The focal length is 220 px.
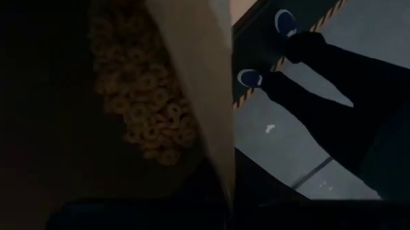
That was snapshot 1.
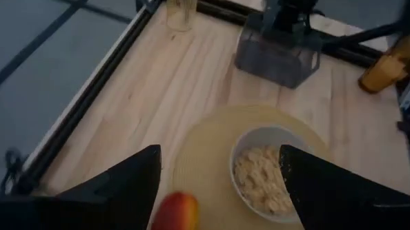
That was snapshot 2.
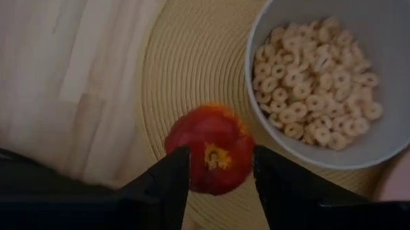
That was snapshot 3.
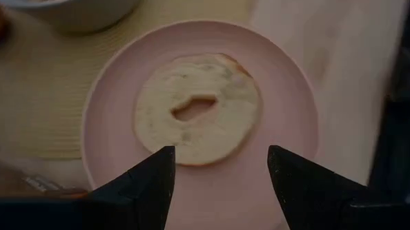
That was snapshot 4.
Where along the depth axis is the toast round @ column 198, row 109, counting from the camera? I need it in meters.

0.20 m

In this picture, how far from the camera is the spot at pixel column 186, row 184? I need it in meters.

0.19 m

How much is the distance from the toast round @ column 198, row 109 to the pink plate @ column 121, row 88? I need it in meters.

0.08 m

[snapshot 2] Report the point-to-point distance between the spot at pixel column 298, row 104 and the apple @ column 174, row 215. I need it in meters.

0.40 m

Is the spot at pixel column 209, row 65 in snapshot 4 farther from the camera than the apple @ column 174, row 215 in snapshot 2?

No

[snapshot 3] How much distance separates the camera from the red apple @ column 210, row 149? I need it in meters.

0.16 m

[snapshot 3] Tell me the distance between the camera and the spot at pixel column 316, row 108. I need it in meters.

0.21 m

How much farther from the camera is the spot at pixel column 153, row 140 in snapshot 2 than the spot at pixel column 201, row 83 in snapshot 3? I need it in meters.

0.21 m

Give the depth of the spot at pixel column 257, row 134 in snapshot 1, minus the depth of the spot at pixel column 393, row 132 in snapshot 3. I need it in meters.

1.38 m

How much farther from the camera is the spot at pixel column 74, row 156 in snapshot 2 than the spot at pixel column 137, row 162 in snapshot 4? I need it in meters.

0.21 m

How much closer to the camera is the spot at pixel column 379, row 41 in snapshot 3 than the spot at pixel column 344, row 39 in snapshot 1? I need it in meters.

1.26 m

